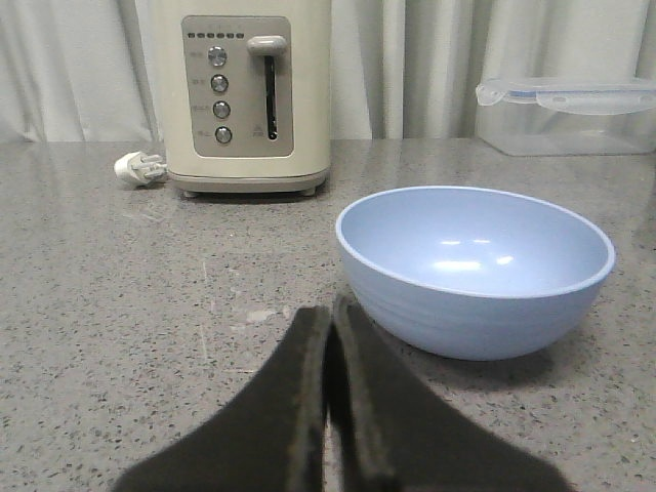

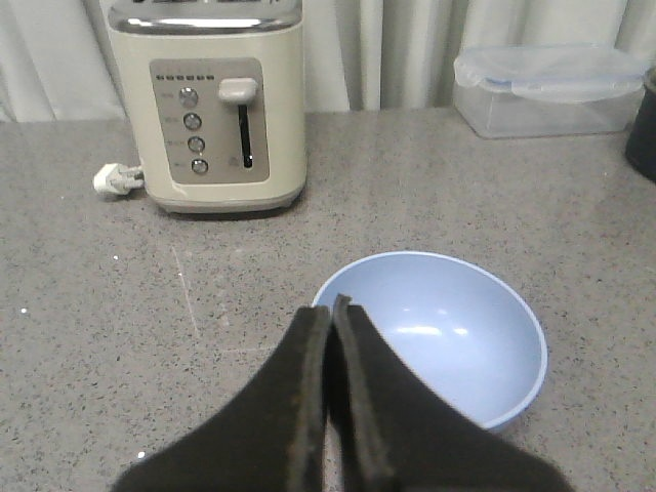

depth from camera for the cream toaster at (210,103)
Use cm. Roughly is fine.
39 centimetres.
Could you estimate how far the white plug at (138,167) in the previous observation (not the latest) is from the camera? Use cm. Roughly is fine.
47 centimetres.
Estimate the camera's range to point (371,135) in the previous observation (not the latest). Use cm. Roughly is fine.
70 centimetres.
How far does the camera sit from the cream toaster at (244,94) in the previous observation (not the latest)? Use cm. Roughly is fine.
40 centimetres.
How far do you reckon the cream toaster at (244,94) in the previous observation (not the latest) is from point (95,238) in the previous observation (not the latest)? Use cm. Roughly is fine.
16 centimetres.
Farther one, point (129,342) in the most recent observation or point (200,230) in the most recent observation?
Point (200,230) in the most recent observation.
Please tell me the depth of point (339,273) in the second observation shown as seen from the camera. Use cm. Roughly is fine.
33 centimetres.
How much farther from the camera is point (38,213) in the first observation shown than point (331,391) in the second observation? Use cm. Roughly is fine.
32 centimetres.
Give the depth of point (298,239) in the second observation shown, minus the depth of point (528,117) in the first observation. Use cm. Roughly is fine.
-13 centimetres.
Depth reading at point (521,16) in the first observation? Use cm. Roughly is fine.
66 centimetres.
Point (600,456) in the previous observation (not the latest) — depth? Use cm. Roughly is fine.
20 centimetres.
